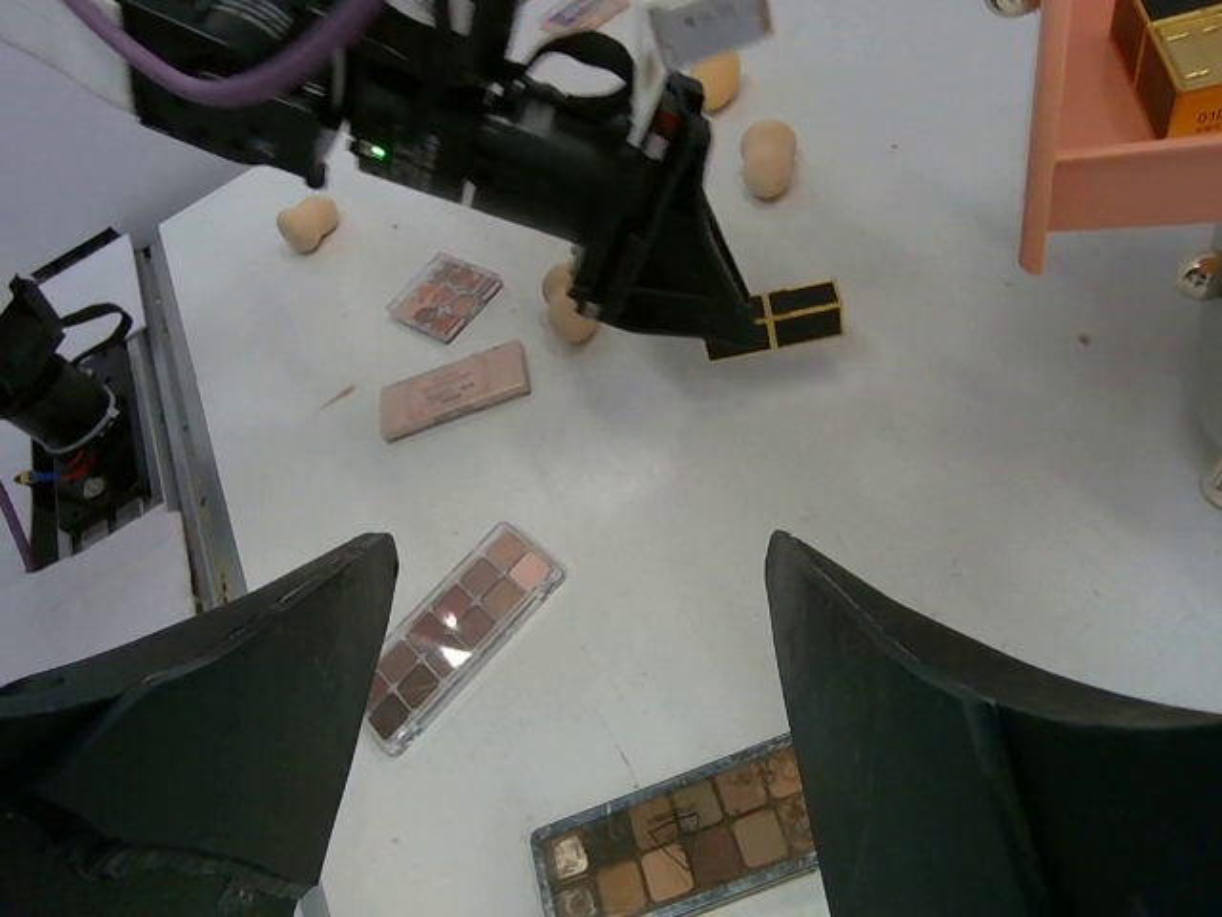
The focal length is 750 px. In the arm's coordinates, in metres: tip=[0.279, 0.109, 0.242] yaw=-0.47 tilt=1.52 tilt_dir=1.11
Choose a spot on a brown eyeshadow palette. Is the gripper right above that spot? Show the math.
Brown eyeshadow palette: at (676, 841)
Going straight down, the gripper lands at: (727, 800)
Gap right in the image ≈ -0.024 m
Gap up in the image ≈ -0.015 m
Image right, in the arm's axes = (cos(yaw), sin(yaw)) = (cos(-0.47), sin(-0.47)) = (0.892, -0.453)
Image up, in the arm's axes = (-sin(yaw), cos(yaw)) = (0.453, 0.892)
Move = gap right × image right + gap up × image up = -0.024 × (0.892, -0.453) + (-0.015) × (0.453, 0.892) = (-0.028, -0.003) m
New position = tip + move = (0.279, 0.109) + (-0.028, -0.003) = (0.251, 0.106) m
Length of the move = √((-0.028)² + (-0.003)²) = 0.028 m
Lined up (within 0.02 m)? 0.028 ≥ 0.02, so no
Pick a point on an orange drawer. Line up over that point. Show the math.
Orange drawer: at (1108, 153)
Going straight down, the gripper lands at: (727, 800)
Gap right in the image ≈ 0.141 m
Gap up in the image ≈ 0.114 m
Image right, in the arm's axes = (cos(yaw), sin(yaw)) = (cos(-0.47), sin(-0.47)) = (0.892, -0.453)
Image up, in the arm's axes = (-sin(yaw), cos(yaw)) = (0.453, 0.892)
Move = gap right × image right + gap up × image up = 0.141 × (0.892, -0.453) + 0.114 × (0.453, 0.892) = (0.177, 0.038) m
New position = tip + move = (0.279, 0.109) + (0.177, 0.038) = (0.456, 0.147) m
Length of the move = √(0.177² + 0.038²) = 0.181 m
Already lined up (within 0.02 m)? 0.181 ≥ 0.02, so no
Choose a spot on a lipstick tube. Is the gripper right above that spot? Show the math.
Lipstick tube: at (789, 318)
Going straight down, the gripper lands at: (727, 800)
Gap right in the image ≈ 0.060 m
Gap up in the image ≈ 0.218 m
Image right, in the arm's axes = (cos(yaw), sin(yaw)) = (cos(-0.47), sin(-0.47)) = (0.892, -0.453)
Image up, in the arm's axes = (-sin(yaw), cos(yaw)) = (0.453, 0.892)
Move = gap right × image right + gap up × image up = 0.060 × (0.892, -0.453) + 0.218 × (0.453, 0.892) = (0.152, 0.167) m
New position = tip + move = (0.279, 0.109) + (0.152, 0.167) = (0.431, 0.276) m
Length of the move = √(0.152² + 0.167²) = 0.226 m
Lined up (within 0.02 m)? 0.226 ≥ 0.02, so no
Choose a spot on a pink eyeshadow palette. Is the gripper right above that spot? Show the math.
Pink eyeshadow palette: at (464, 633)
Going straight down, the gripper lands at: (727, 800)
Gap right in the image ≈ -0.136 m
Gap up in the image ≈ 0.093 m
Image right, in the arm's axes = (cos(yaw), sin(yaw)) = (cos(-0.47), sin(-0.47)) = (0.892, -0.453)
Image up, in the arm's axes = (-sin(yaw), cos(yaw)) = (0.453, 0.892)
Move = gap right × image right + gap up × image up = -0.136 × (0.892, -0.453) + 0.093 × (0.453, 0.892) = (-0.079, 0.145) m
New position = tip + move = (0.279, 0.109) + (-0.079, 0.145) = (0.200, 0.254) m
Length of the move = √((-0.079)² + 0.145²) = 0.165 m
Lined up (within 0.02 m)? 0.165 ≥ 0.02, so no
